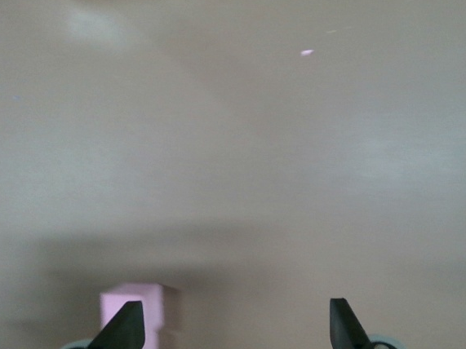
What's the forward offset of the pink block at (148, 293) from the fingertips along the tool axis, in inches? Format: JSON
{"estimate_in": 10.6}
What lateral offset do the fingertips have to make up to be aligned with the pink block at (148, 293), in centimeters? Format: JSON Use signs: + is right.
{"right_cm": -14.2}
